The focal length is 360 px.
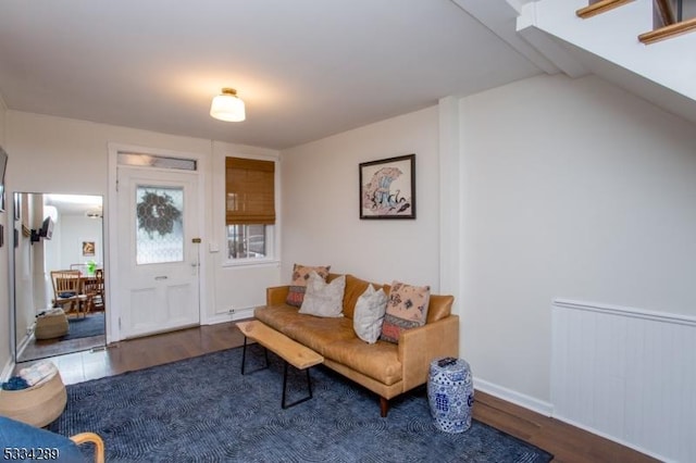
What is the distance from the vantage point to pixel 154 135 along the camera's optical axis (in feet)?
14.4

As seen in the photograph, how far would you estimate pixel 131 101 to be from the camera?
3.25 m

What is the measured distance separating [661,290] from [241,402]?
2911 mm

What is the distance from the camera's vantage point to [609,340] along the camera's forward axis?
7.67 ft

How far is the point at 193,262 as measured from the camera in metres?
4.71

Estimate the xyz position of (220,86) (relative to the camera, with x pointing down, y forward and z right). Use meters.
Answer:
(-1.15, 2.89, -1.02)

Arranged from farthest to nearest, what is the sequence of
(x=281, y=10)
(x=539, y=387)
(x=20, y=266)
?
(x=20, y=266) > (x=539, y=387) > (x=281, y=10)

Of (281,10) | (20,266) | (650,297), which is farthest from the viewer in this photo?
(20,266)

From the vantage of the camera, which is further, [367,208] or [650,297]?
[367,208]

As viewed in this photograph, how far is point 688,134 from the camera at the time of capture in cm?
204

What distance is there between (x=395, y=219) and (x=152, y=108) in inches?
101

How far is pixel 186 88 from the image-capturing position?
2.92 metres

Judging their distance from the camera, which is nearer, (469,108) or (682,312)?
(682,312)

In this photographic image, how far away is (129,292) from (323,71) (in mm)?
3459

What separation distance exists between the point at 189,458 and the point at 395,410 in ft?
4.53

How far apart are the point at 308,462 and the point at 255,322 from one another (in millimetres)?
1689

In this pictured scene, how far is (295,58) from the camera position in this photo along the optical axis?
7.91 ft

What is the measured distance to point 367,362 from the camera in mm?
2619

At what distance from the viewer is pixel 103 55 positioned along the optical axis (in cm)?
237

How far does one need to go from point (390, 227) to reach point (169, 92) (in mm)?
2344

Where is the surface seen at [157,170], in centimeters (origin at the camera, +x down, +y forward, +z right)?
(-74, 440, -231)

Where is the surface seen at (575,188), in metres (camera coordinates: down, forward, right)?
(-0.29, 2.49, 1.56)

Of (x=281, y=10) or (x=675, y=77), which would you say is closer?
(x=675, y=77)
